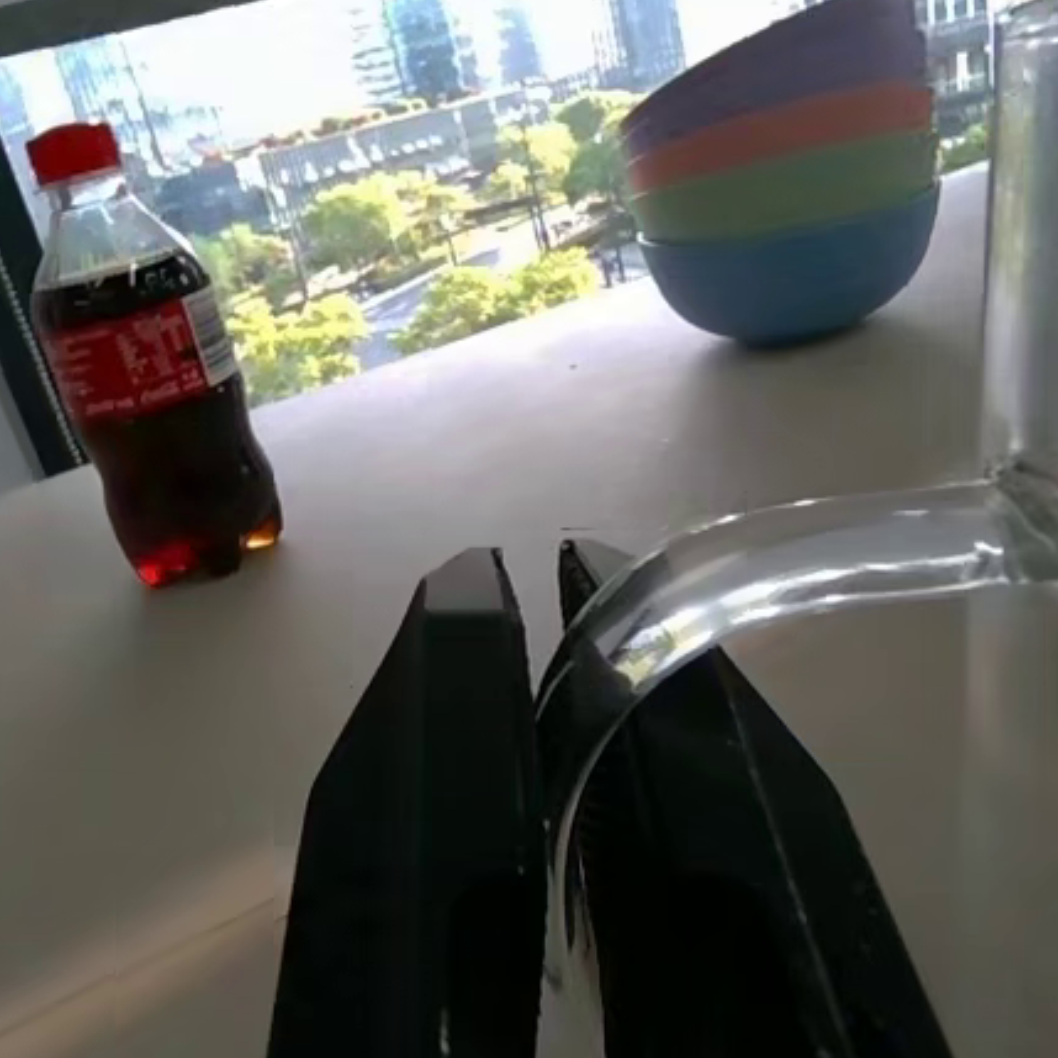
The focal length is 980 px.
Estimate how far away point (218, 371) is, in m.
0.31
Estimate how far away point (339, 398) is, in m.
0.54
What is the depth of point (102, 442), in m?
0.31
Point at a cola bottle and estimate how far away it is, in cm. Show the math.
Pixel: (131, 336)
Endpoints: (63, 127), (212, 574)
Apparent size = √((212 − 63)² + (574 − 127)²) = 471 px
Physical size ≈ 14.9 cm
Distance from the camera = focal length × physical size ÷ apparent size = 980 × 14.9 ÷ 471 = 31.0 cm
